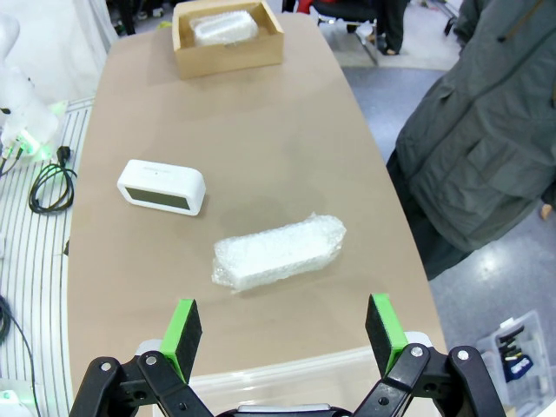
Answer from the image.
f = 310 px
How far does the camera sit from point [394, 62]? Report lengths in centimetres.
212.2 cm
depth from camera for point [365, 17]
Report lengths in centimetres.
176.0 cm
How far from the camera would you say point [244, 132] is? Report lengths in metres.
0.595 m
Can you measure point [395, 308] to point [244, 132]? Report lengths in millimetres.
416 mm
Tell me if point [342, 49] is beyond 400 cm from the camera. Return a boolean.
false
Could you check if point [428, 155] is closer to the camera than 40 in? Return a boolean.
true
